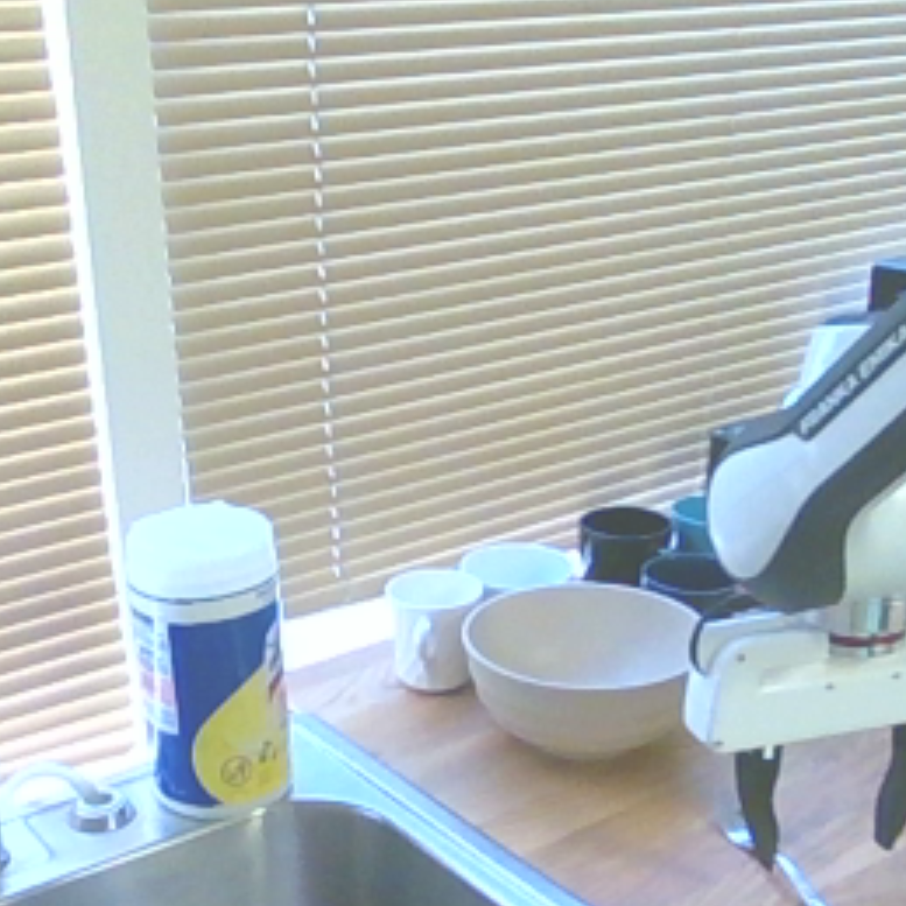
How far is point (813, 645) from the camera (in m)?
0.807
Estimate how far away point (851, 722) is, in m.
0.834
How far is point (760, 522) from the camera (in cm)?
66.2
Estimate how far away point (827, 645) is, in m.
0.808
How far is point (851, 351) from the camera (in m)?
0.602
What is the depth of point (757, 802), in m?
0.852
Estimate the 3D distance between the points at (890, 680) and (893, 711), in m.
0.022
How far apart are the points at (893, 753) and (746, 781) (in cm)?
9.8
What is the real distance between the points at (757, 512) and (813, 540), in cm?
3.2
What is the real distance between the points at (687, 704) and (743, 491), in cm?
19.9
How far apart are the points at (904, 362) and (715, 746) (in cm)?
31.3
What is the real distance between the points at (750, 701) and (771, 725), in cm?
2.4
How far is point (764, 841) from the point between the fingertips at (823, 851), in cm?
5.7
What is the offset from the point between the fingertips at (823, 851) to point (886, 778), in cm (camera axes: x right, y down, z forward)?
3.6, -4.9, -1.1
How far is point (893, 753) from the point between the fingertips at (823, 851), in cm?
7.8
